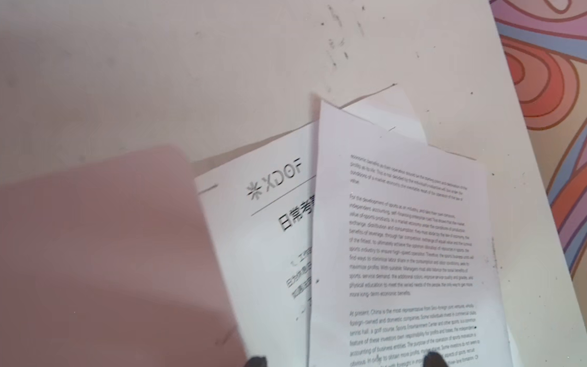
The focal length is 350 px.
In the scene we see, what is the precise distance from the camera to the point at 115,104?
0.18 meters

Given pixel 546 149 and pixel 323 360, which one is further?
pixel 546 149

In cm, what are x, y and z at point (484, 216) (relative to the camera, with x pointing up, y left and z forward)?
(-3.0, -19.1, 32.6)

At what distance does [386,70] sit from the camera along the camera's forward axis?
0.962 ft

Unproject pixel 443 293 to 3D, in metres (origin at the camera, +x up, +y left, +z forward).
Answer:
(-0.084, -0.123, 0.273)

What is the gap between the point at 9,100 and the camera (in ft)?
0.53

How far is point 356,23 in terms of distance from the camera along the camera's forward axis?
0.935ft

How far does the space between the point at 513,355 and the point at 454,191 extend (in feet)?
0.52

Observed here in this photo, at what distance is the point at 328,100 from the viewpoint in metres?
0.25

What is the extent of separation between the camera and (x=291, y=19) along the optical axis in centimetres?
24.8

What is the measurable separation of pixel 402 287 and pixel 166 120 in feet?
0.61

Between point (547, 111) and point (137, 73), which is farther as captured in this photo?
point (547, 111)

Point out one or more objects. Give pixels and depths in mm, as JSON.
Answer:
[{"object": "headed sheet", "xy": [269, 218], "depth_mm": 207}]

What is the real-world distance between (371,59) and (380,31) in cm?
3.4

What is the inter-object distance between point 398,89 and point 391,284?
0.15 m

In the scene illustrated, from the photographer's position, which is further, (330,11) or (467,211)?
(467,211)

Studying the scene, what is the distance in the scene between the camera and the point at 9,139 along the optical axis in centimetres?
15.8

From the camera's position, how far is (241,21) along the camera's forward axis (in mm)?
227
